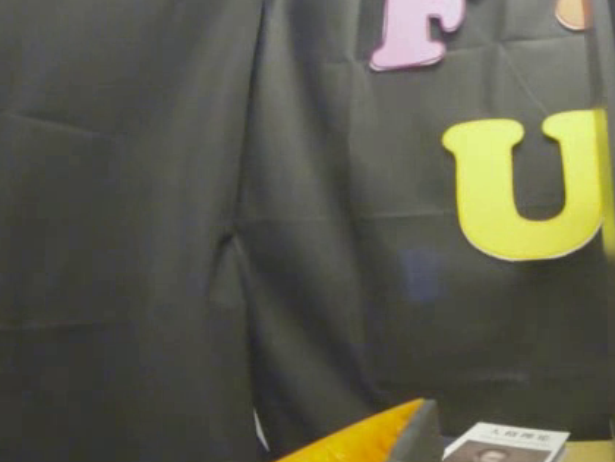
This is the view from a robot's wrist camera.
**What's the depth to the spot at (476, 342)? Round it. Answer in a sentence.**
Measured from the camera, the spot at (476, 342) is 0.92 meters away.

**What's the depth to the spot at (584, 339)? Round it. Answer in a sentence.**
Measured from the camera, the spot at (584, 339) is 0.80 meters away.

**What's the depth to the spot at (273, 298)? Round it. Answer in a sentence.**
Measured from the camera, the spot at (273, 298) is 1.12 meters away.

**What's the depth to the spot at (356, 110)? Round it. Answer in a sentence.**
Measured from the camera, the spot at (356, 110) is 1.07 meters away.

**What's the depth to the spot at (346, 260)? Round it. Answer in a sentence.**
Measured from the camera, the spot at (346, 260) is 1.06 meters away.

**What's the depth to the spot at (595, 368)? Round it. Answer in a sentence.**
Measured from the camera, the spot at (595, 368) is 0.79 meters away.

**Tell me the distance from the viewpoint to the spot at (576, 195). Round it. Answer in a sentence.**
Measured from the camera, the spot at (576, 195) is 0.79 meters away.

